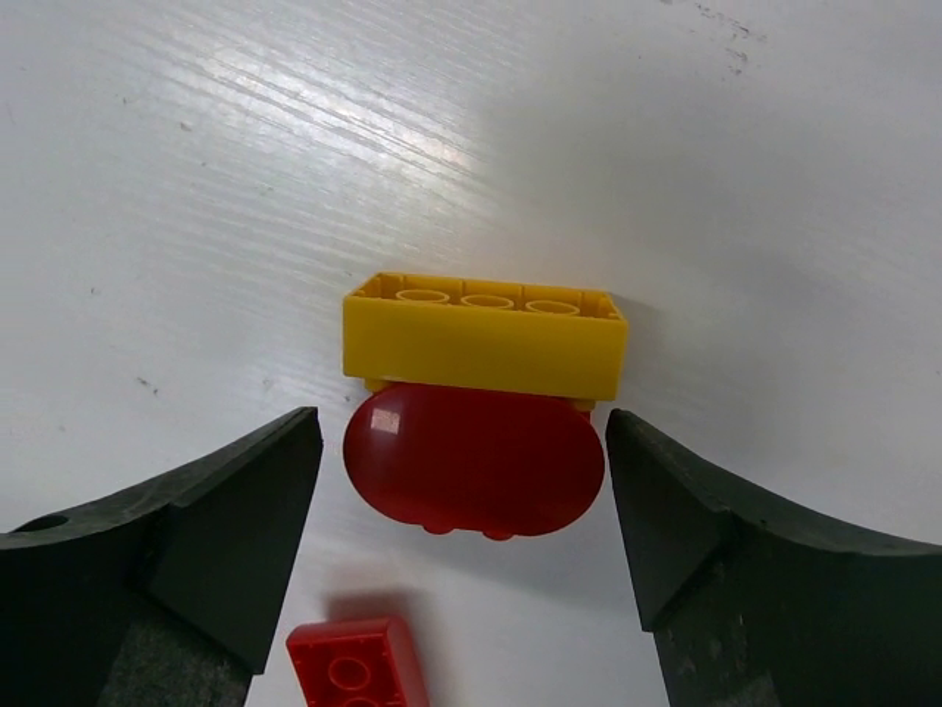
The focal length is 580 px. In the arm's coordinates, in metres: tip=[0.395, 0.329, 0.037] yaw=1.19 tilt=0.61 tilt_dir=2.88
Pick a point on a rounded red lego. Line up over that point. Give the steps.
Rounded red lego: at (502, 464)
Going straight down, the gripper lands at: (461, 423)
Offset right in the picture ~ 0.011 m
Offset up in the picture ~ -0.002 m
Picture right, in the arm's axes = (cos(yaw), sin(yaw)) = (cos(1.19), sin(1.19)) = (0.372, 0.928)
Picture up, in the arm's axes = (-sin(yaw), cos(yaw)) = (-0.928, 0.372)
Move = offset right * picture right + offset up * picture up = 0.011 * (0.372, 0.928) + (-0.002) * (-0.928, 0.372) = (0.006, 0.009) m
New position = tip + move = (0.395, 0.329) + (0.006, 0.009) = (0.401, 0.338) m
Length of the move = sqrt(0.006**2 + 0.009**2) = 0.011 m
Lined up already (within 0.02 m)? 0.011 < 0.02, so yes
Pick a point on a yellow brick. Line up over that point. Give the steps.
Yellow brick: at (537, 339)
Going straight down, the gripper lands at: (461, 423)
Offset right in the picture ~ 0.018 m
Offset up in the picture ~ 0.027 m
Picture right, in the arm's axes = (cos(yaw), sin(yaw)) = (cos(1.19), sin(1.19)) = (0.372, 0.928)
Picture up, in the arm's axes = (-sin(yaw), cos(yaw)) = (-0.928, 0.372)
Move = offset right * picture right + offset up * picture up = 0.018 * (0.372, 0.928) + 0.027 * (-0.928, 0.372) = (-0.018, 0.027) m
New position = tip + move = (0.395, 0.329) + (-0.018, 0.027) = (0.377, 0.356) m
Length of the move = sqrt((-0.018)**2 + 0.027**2) = 0.032 m
Lined up already (within 0.02 m)? 0.032 >= 0.02, so no
